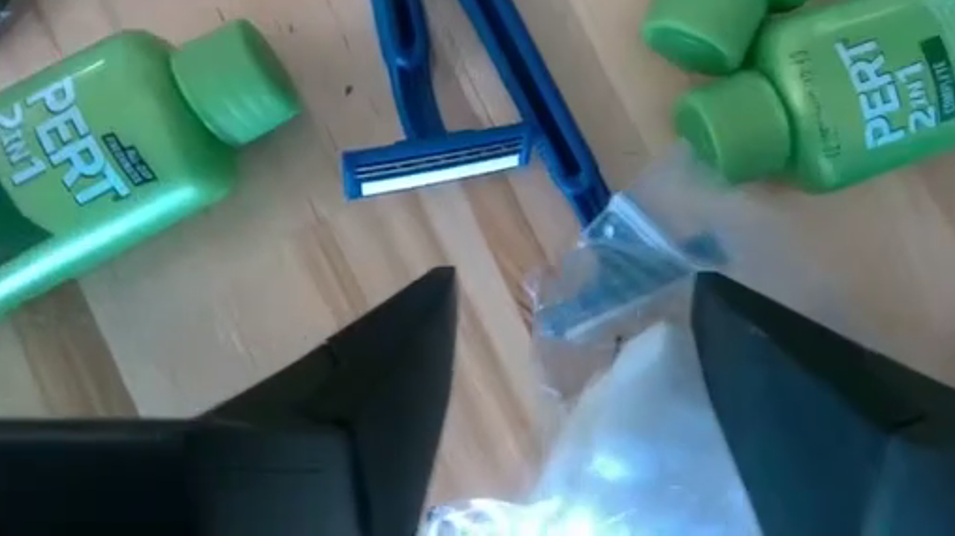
Which direction, left or right, aligns the end effector with the green bottle at [78, 181]?
Answer: left
How much up-down offset separates the green bottle at [78, 181] from the TCP's approach line in the tool frame?
Answer: up by 2.0 cm
What is the remaining forward travel for the fingers to reach the green bottle at [78, 181]?
Answer: roughly 1.4 cm
